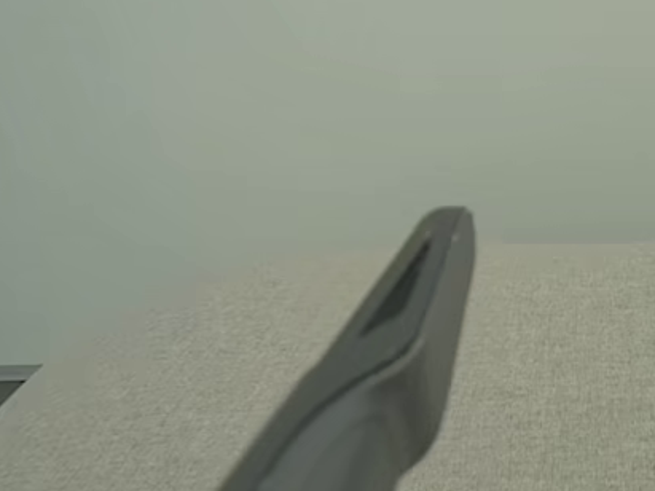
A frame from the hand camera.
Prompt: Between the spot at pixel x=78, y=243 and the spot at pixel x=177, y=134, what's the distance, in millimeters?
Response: around 171 mm

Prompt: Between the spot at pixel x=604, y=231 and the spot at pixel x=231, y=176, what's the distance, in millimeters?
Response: around 370 mm

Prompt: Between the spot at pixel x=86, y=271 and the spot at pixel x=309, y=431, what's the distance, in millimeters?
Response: around 883 mm

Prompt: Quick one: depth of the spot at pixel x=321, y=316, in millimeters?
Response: around 435 mm

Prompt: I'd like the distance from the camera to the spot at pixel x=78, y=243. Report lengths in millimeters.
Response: around 913 mm

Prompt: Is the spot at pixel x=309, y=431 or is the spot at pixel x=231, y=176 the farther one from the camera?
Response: the spot at pixel x=231, y=176

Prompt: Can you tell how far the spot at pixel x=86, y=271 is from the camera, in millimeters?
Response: around 928 mm

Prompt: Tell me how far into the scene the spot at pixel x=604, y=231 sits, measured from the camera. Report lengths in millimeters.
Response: around 749 mm

